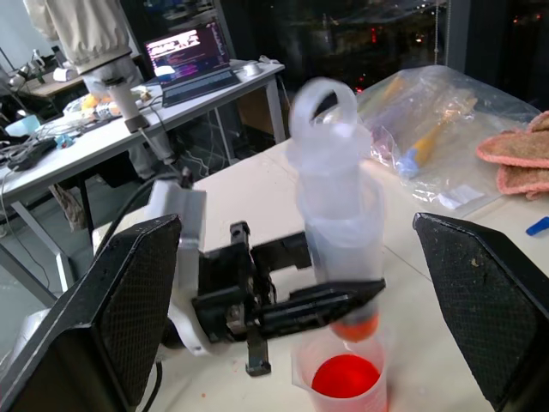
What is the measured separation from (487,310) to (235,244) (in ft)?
0.563

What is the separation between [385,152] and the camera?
22.35 inches

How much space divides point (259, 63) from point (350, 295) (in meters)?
1.633

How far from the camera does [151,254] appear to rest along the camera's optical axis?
0.255ft

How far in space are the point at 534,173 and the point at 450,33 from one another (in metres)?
0.644

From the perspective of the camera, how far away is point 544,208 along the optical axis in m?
0.438

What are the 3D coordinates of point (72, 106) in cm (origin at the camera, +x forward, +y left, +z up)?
(165.1, 97.8, 48.5)

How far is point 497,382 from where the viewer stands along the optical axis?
0.221 feet

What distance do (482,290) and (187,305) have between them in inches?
5.60

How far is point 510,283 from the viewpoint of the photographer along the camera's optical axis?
0.209 feet

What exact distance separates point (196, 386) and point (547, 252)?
0.424 metres

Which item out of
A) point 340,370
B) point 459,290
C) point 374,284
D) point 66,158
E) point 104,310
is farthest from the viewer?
point 66,158

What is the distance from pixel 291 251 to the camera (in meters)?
0.262

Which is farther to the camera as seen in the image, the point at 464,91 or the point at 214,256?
the point at 464,91

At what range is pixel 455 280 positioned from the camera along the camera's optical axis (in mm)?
82

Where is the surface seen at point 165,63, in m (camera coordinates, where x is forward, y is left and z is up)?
(1.628, 0.507, 0.689)

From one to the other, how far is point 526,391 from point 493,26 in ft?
3.879

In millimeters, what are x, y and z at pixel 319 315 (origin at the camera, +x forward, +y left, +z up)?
(179, -26, -59)

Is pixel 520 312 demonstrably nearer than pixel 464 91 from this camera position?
Yes

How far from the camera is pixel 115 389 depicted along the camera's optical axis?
2.47 inches

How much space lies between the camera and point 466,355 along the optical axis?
79 mm

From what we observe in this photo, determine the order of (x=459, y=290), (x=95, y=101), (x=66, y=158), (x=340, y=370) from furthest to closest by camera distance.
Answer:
1. (x=95, y=101)
2. (x=66, y=158)
3. (x=340, y=370)
4. (x=459, y=290)
